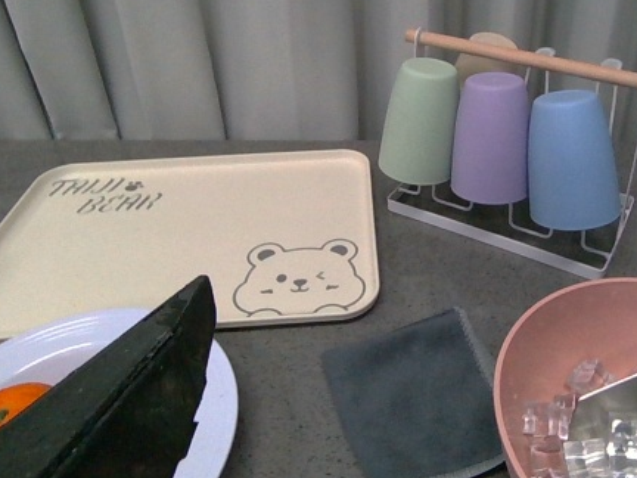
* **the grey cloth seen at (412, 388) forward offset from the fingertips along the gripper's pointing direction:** 21.1 cm.
